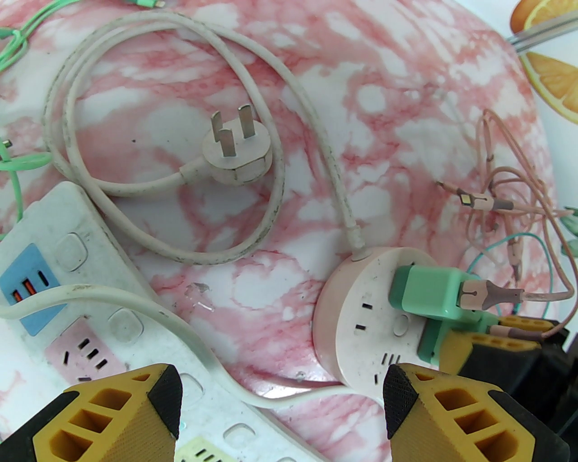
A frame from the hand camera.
To touch the white three-pin plug at (234, 153), the robot must shift its gripper 13 mm left, 51 mm up and 84 mm forward.
To line the gripper up with the long white power strip at (106, 262) in its own frame, it must move 17 mm up.
The side offset from the fingertips to the long white power strip at (106, 262) works out to 70 mm left.
Projected onto the approach axis, the distance from the fingertips to the long white power strip at (106, 262) comes to 41 mm.
